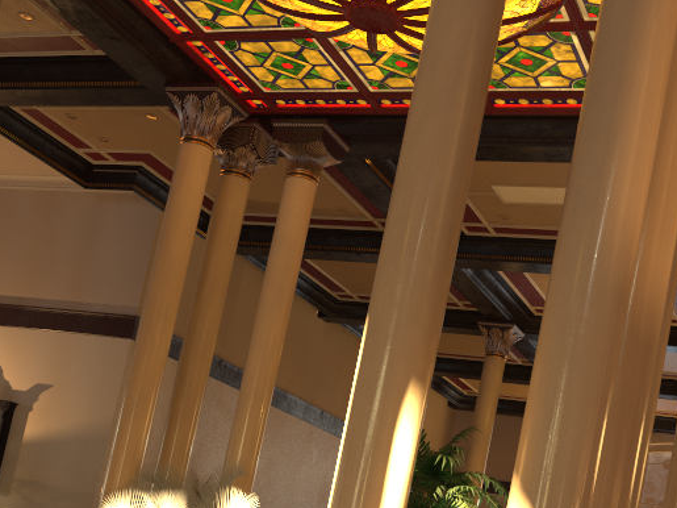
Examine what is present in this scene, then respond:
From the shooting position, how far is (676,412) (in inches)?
971

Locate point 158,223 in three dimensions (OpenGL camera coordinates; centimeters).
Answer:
(-255, 40, -1661)

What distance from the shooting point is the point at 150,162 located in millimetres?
15742

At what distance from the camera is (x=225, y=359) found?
723 inches

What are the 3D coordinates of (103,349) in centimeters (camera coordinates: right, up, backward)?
(-330, -136, -1625)

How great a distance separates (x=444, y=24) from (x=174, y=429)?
7.46 m

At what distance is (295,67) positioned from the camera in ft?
39.5

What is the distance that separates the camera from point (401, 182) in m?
5.36

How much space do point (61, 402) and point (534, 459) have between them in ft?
41.4

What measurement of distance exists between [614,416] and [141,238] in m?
12.0

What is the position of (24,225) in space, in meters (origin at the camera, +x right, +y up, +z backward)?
(-4.70, 0.38, -17.60)

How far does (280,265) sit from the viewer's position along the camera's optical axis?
1219 centimetres

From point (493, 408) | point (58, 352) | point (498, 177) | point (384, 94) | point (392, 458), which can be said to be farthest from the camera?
point (493, 408)

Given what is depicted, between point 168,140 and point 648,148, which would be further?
point 168,140

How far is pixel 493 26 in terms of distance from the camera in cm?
556

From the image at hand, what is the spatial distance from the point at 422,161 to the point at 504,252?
418 inches

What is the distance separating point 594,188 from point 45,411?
12777mm

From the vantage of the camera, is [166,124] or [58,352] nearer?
[166,124]

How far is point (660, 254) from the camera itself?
5.64 metres

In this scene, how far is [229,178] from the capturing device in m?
12.8

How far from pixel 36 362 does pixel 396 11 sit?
9.44 meters

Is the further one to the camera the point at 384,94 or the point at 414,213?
the point at 384,94

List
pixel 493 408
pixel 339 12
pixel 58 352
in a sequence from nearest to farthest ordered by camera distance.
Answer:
pixel 339 12, pixel 58 352, pixel 493 408
